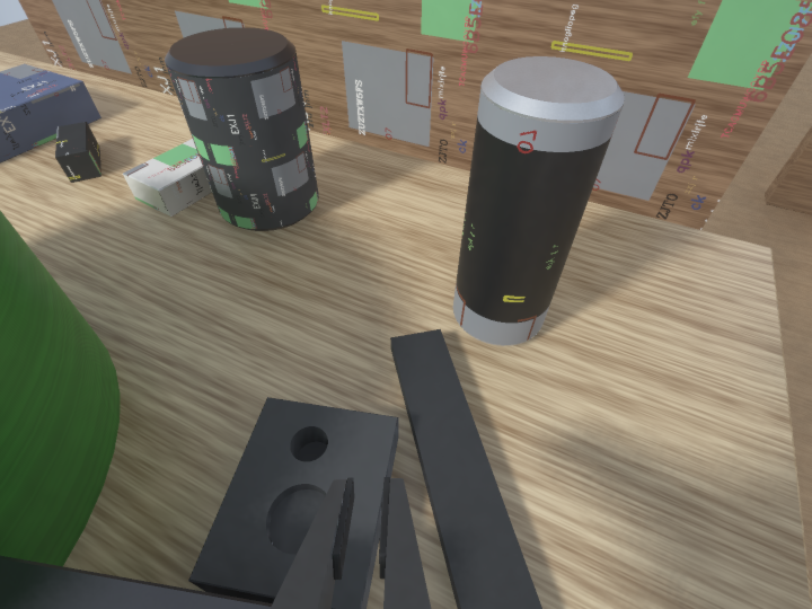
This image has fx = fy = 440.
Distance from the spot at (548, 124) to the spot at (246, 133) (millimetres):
183 millimetres
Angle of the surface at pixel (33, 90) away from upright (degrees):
90 degrees
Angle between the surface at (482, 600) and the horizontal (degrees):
0 degrees
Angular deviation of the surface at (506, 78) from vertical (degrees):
90 degrees
